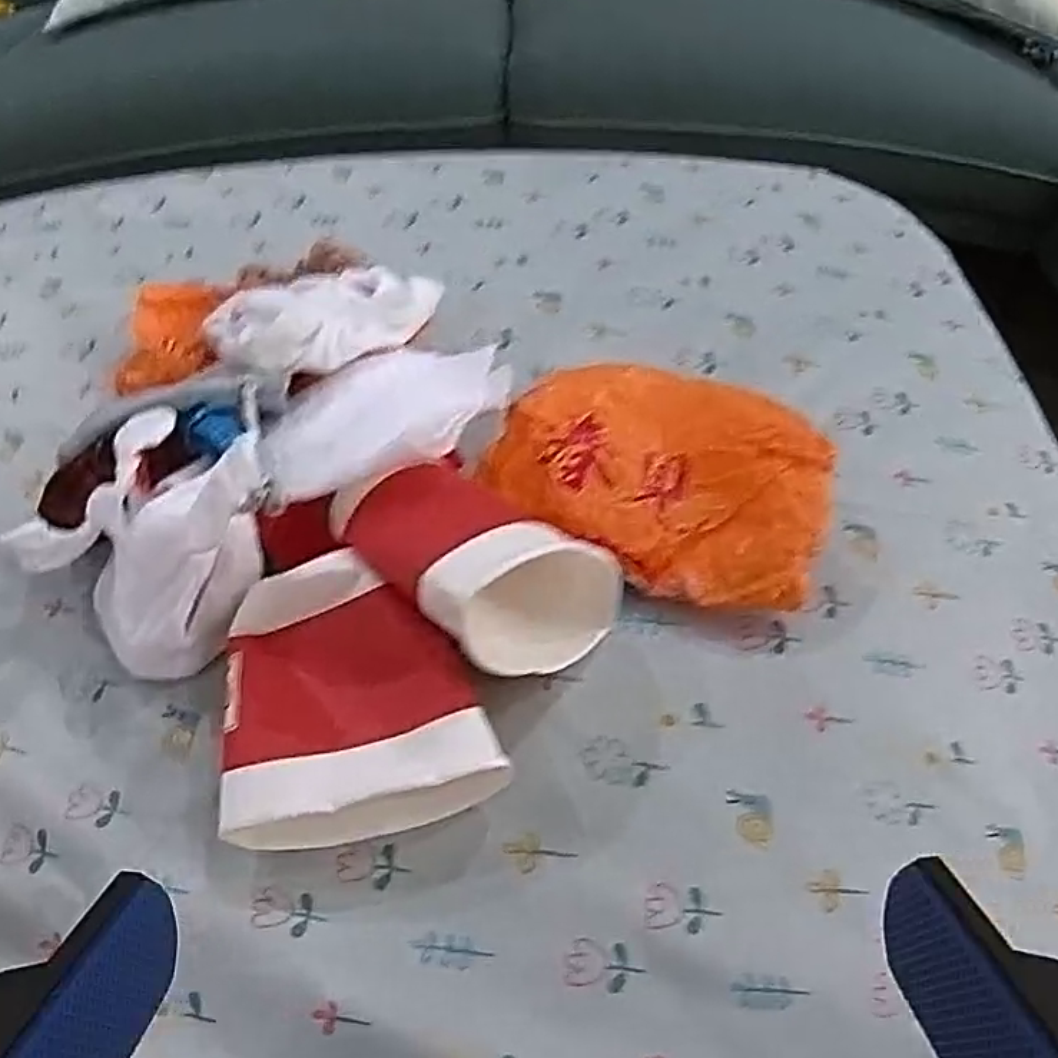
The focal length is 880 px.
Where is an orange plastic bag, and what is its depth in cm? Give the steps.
Position in the image: (665, 494)
Endpoints: (498, 433), (828, 530)
Apparent size = sqrt((828 - 498)**2 + (530 - 433)**2) = 344 px
Real size ~ 13.0 cm
Distance = focal length * real size / apparent size = 880 * 13.0 / 344 = 33.3 cm
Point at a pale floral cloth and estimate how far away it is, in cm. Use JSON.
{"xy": [665, 974], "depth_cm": 25.2}
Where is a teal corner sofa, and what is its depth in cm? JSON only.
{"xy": [521, 72], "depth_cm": 80.8}
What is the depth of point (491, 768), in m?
0.258
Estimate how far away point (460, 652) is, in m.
0.278
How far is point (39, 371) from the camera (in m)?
0.404
